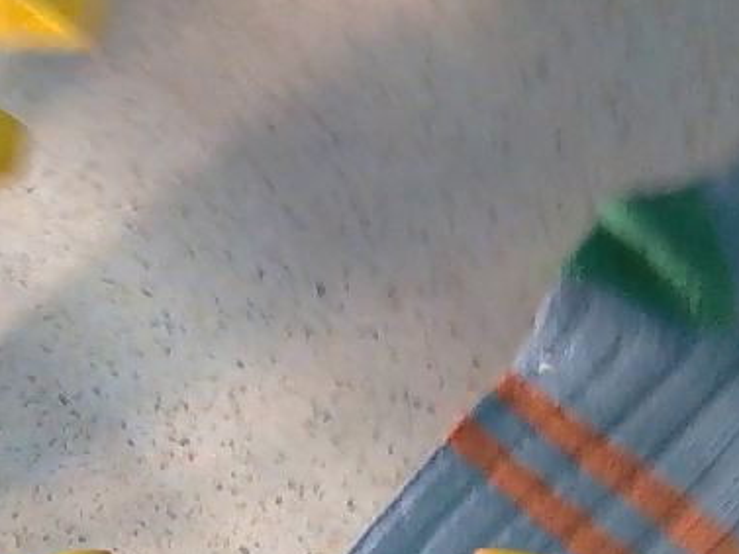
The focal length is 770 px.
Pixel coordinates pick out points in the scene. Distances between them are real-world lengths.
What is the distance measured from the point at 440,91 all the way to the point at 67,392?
0.191 m

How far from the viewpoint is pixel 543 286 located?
9.44 inches

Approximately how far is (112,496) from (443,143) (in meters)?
0.177

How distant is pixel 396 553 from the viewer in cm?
21.7

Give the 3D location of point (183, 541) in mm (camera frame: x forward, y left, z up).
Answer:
(258, 65, -92)

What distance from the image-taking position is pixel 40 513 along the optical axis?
0.946 feet

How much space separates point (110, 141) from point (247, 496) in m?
0.189

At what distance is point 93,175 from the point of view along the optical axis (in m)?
0.350

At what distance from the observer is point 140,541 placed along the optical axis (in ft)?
0.869

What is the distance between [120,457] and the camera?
28.2cm

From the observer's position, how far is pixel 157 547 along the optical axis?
261 mm

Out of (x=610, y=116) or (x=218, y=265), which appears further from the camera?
(x=218, y=265)

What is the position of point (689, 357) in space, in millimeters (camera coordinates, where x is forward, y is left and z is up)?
(199, -79, -20)

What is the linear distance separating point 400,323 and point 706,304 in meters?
0.092

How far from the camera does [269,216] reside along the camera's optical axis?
0.970ft

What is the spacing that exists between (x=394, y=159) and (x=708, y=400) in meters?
0.134

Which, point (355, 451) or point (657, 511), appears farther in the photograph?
point (355, 451)

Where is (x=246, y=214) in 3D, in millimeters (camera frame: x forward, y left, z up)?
(301, 49, 25)

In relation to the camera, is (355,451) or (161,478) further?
(161,478)

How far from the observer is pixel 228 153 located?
317 mm

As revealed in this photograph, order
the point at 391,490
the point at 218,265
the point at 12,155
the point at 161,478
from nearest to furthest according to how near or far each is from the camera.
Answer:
the point at 12,155 → the point at 391,490 → the point at 161,478 → the point at 218,265

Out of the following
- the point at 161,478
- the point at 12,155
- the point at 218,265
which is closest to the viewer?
the point at 12,155

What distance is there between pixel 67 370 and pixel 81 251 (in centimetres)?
5.6
